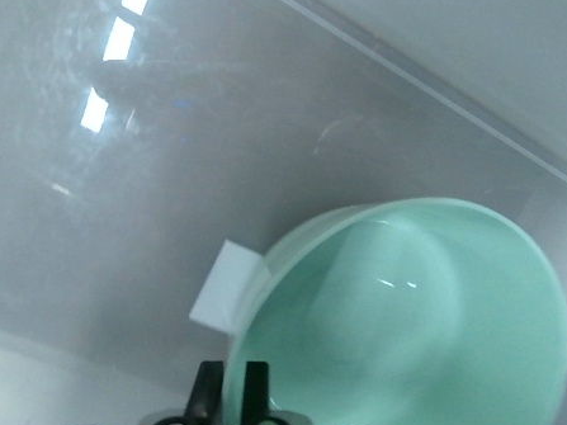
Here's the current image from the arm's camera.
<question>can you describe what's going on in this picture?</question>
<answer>a pale green, round container, like a cup or bowl, sits on a shiny grey surface with a small white tag sticking out from its side. two dark gripper fingers come in from the bottom edge, one on each side of the container's rim. bright reflections show on the grey surface at the upper left.</answer>
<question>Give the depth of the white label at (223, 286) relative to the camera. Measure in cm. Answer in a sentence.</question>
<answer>It's about 19.3 centimeters away.</answer>
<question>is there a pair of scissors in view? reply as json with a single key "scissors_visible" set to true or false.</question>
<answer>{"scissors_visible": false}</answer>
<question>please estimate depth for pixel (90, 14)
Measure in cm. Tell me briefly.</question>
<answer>15.8 centimeters from the camera.</answer>
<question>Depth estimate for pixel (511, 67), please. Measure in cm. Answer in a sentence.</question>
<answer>That's 18.6 centimeters.</answer>
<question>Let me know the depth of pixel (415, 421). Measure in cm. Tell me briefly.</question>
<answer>20.6 centimeters.</answer>
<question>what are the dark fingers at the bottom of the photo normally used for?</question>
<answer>they're used for gripping and picking up objects.</answer>
